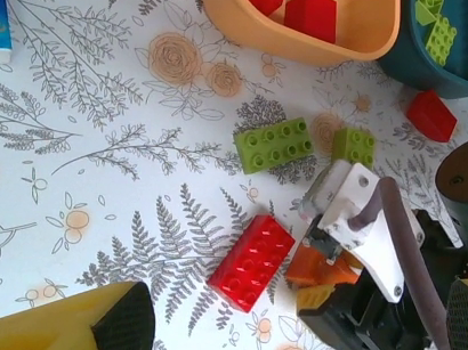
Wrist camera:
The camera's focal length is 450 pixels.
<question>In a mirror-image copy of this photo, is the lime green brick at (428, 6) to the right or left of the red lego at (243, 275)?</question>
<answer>left</answer>
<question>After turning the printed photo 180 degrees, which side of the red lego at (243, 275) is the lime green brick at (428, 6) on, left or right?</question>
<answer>left</answer>
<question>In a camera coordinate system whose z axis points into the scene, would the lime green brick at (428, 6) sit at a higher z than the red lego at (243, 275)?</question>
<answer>yes</answer>
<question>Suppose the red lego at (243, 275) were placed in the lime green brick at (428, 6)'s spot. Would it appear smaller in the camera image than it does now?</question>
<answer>yes</answer>
